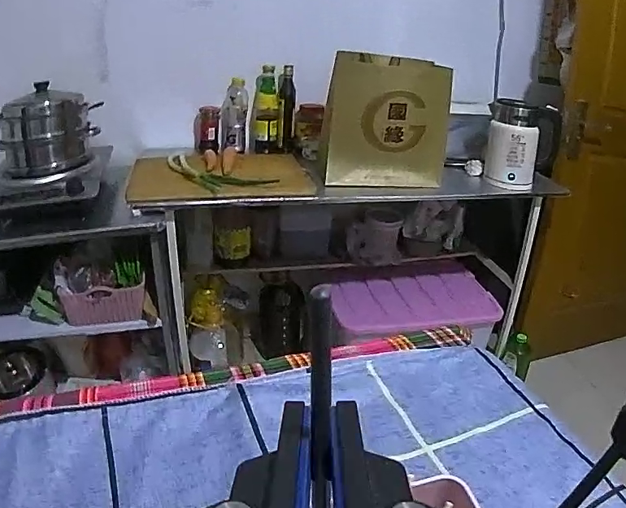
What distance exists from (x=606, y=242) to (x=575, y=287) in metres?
0.21

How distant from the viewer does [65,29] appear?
1.25 meters

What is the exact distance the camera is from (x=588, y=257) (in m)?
1.59

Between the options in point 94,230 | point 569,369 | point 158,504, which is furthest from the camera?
point 569,369

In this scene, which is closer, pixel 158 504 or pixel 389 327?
pixel 158 504

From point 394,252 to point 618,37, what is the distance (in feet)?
3.40

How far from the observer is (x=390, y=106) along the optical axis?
3.668ft

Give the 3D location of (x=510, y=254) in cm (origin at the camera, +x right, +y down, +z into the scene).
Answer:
(64.4, -0.3, 154.2)

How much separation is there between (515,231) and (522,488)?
118.7 centimetres

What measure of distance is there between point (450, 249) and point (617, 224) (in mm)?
651

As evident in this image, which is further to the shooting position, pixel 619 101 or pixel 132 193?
pixel 619 101

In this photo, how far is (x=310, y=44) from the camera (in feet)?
4.78

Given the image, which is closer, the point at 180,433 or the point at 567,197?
the point at 180,433

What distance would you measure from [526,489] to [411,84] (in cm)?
91.6

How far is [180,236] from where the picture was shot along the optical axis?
1323 mm

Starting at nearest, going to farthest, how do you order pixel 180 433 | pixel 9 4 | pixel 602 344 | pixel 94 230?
pixel 180 433
pixel 94 230
pixel 9 4
pixel 602 344

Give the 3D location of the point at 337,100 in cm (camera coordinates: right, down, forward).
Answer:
(5.6, -35.5, 111.5)

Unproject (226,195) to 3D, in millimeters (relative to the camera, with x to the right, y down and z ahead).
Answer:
(-194, -132, 1106)

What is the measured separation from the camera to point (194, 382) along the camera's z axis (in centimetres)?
57.5

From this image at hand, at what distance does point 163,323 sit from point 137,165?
1.398 ft

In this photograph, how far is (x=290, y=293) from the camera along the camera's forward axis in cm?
166.1

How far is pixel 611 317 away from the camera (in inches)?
71.38

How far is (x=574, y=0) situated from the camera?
1260 millimetres
